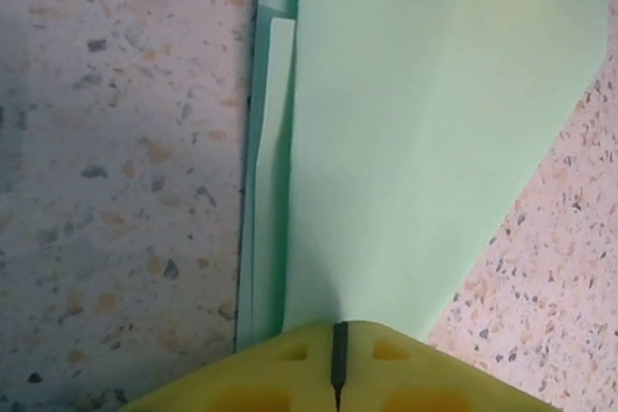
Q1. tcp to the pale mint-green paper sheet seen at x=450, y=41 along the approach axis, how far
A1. 38 mm

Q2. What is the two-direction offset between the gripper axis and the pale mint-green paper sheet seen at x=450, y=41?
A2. right by 21 mm, up by 41 mm

